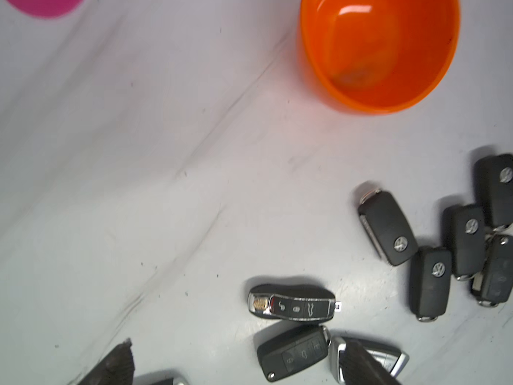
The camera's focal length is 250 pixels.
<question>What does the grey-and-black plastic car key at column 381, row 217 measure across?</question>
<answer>35 millimetres</answer>
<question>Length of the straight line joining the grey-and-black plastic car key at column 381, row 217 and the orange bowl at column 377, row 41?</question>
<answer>136 millimetres</answer>
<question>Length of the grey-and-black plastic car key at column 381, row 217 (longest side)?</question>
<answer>67 millimetres</answer>
